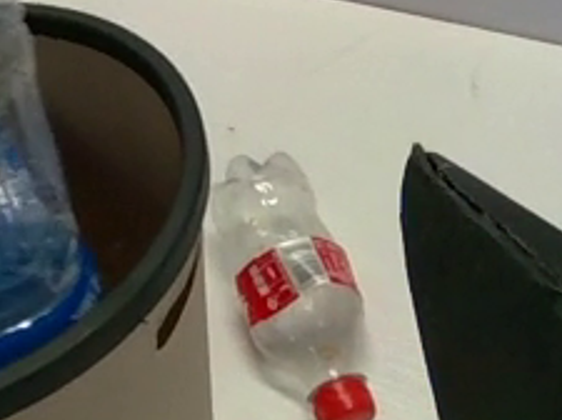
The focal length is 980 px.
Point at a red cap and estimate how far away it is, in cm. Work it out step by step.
Position in the image: (340, 403)
Edge pixels: (315, 419), (370, 395)
Size in the image = √((370 − 315)² + (419 − 395)²) = 60 px
True size ≈ 3.0 cm
Distance from the camera = focal length × true size / size in the image = 980 × 3.0 / 60 = 49.0 cm
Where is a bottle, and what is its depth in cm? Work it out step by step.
Position in the image: (290, 271)
Edge pixels: (245, 315), (349, 274)
Size in the image = √((349 − 245)² + (315 − 274)²) = 112 px
True size ≈ 6.0 cm
Distance from the camera = focal length × true size / size in the image = 980 × 6.0 / 112 = 52.5 cm
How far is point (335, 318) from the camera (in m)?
0.505
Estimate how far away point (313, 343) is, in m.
0.506
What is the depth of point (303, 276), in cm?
50.9
